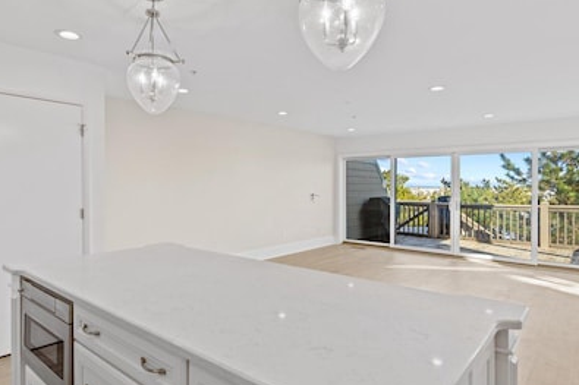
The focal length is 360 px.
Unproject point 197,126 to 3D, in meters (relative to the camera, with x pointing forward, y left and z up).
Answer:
(5.17, 1.32, 0.93)

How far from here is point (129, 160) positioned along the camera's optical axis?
14.4 ft

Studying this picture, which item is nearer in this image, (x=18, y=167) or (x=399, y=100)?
(x=18, y=167)

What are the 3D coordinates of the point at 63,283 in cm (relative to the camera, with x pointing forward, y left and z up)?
(152, 96, -39)

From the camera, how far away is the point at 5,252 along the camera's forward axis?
2749mm

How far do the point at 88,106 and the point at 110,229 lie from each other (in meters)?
1.61

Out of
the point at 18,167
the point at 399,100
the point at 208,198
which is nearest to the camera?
the point at 18,167

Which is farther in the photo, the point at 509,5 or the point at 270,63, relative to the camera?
the point at 270,63

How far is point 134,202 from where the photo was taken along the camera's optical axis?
4477mm

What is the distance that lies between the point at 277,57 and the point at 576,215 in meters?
5.48

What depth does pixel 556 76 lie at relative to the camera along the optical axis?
3488 millimetres

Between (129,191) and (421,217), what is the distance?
5.46 m

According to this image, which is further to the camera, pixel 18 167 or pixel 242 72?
pixel 242 72

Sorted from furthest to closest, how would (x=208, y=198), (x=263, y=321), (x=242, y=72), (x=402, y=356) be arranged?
(x=208, y=198)
(x=242, y=72)
(x=263, y=321)
(x=402, y=356)

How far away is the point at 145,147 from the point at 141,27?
232 cm

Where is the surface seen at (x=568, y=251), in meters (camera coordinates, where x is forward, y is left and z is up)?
(5.78, -4.43, -0.94)

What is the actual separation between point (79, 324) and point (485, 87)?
410 cm

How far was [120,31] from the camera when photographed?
100 inches

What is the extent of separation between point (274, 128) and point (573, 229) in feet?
16.7

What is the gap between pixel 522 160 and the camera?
600cm

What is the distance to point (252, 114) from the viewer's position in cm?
541

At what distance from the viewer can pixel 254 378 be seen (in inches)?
31.6

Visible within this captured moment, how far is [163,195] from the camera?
4.80m
